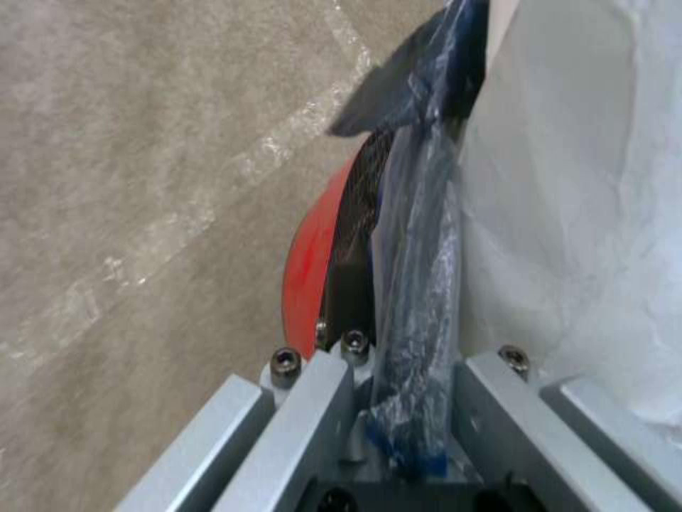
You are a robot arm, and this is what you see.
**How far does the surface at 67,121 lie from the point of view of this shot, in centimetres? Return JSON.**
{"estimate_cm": 42.9}

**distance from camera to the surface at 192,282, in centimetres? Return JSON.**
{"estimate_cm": 41.5}

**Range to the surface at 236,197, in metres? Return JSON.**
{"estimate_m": 0.462}

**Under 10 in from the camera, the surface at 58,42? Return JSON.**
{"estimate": false}

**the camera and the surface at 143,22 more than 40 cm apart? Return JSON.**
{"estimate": true}

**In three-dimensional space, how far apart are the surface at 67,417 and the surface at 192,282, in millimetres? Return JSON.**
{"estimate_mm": 154}

